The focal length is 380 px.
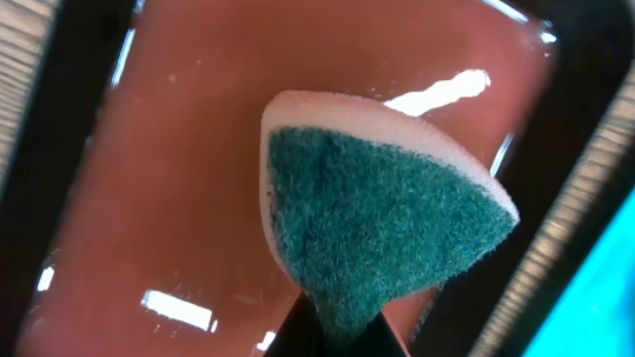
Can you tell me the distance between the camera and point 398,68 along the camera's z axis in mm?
166

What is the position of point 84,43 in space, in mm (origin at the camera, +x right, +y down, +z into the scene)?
(-83, -48, 138)

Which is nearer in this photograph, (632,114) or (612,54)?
(612,54)

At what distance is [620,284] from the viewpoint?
0.192 m

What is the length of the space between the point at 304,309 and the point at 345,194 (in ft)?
0.085

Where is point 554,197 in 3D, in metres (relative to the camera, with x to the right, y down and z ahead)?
(0.091, 0.007, 0.143)

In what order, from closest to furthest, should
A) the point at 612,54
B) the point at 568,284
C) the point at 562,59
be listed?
the point at 612,54, the point at 562,59, the point at 568,284

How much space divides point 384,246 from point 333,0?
0.124m

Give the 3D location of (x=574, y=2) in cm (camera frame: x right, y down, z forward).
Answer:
(10.0, -6.8, 14.1)

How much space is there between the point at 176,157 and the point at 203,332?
8.7 cm

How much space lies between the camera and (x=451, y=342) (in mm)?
167

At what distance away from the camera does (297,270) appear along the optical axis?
2.86 inches

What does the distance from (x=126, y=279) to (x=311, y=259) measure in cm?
14.4

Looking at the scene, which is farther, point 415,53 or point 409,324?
point 409,324

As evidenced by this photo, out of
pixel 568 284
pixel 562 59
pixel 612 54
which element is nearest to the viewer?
pixel 612 54

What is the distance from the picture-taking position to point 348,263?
0.071m

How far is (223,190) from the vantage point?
17.5 centimetres

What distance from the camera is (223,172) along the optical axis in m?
0.174

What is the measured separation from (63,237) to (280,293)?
0.101 meters

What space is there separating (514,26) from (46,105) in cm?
18.7

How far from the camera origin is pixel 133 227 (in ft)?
0.579

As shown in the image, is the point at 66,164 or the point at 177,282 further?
the point at 177,282

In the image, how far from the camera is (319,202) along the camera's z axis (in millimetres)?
71
